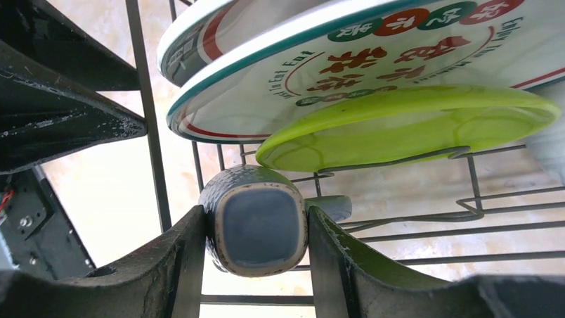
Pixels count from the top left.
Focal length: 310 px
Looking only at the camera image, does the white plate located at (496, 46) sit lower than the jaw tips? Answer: No.
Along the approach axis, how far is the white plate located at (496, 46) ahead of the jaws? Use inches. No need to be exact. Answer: Approx. 2 inches.
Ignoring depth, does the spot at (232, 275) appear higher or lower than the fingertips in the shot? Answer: The spot at (232, 275) is lower in the shot.
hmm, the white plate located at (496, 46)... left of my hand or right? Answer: Should be right.
